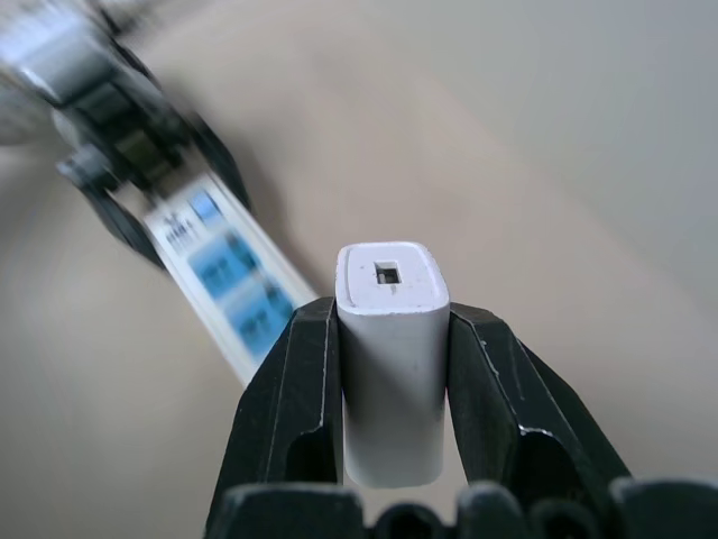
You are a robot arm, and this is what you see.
Estimate the camera's range to point column 414, row 295. 85 millimetres, roughly.
what depth is the small square port at column 388, row 273 at That's 96 millimetres.
Tell me if the white charger at column 393, row 347 is beyond 100 millimetres from the camera. no
Tell me which of point column 61, row 58 and point column 141, row 180 sits nearer to the lens. Going with point column 61, row 58.
How much distance lies between the small square port at column 388, row 273 and the white charger at column 393, row 347, point to point? Roughly 19 millimetres.
Point column 183, row 255 or point column 251, row 502, which one's closer? Closer: point column 251, row 502
Estimate, in the real 3D scene, the distance from point column 61, row 58 to point column 183, row 255. About 118 millimetres apart.
Please tell me the depth of point column 86, row 57 as seen from the camera. Close to 228 millimetres.
